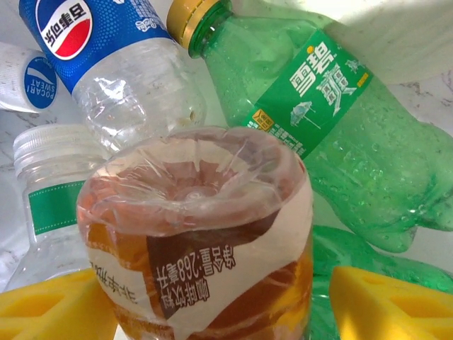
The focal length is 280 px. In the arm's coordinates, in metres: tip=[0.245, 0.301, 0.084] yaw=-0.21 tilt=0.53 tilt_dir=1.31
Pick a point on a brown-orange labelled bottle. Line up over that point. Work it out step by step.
Brown-orange labelled bottle: pixel (199, 234)
Spot straight below the gripper: (228, 279)
Error right in the image ≈ -0.007 m
Error up in the image ≈ 0.020 m
Image right, in the arm's axes = (cos(yaw), sin(yaw)) = (cos(-0.21), sin(-0.21)) = (0.978, -0.208)
Image up, in the arm's axes = (-sin(yaw), cos(yaw)) = (0.208, 0.978)
Move = error right × image right + error up × image up = -0.007 × (0.978, -0.208) + 0.020 × (0.208, 0.978) = (-0.003, 0.021) m
New position = tip + move = (0.245, 0.301) + (-0.003, 0.021) = (0.242, 0.322) m
Length of the move = √((-0.003)² + 0.021²) = 0.021 m
Lined up to begin with (within 0.02 m)? 0.021 ≥ 0.02, so no
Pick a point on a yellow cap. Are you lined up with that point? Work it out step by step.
Yellow cap: pixel (186, 20)
Spot straight below the gripper: (228, 279)
Error right in the image ≈ -0.019 m
Error up in the image ≈ 0.110 m
Image right, in the arm's axes = (cos(yaw), sin(yaw)) = (cos(-0.21), sin(-0.21)) = (0.978, -0.208)
Image up, in the arm's axes = (-sin(yaw), cos(yaw)) = (0.208, 0.978)
Move = error right × image right + error up × image up = -0.019 × (0.978, -0.208) + 0.110 × (0.208, 0.978) = (0.004, 0.112) m
New position = tip + move = (0.245, 0.301) + (0.004, 0.112) = (0.249, 0.413) m
Length of the move = √(0.004² + 0.112²) = 0.112 m
Lined up (within 0.02 m)? 0.112 ≥ 0.02, so no
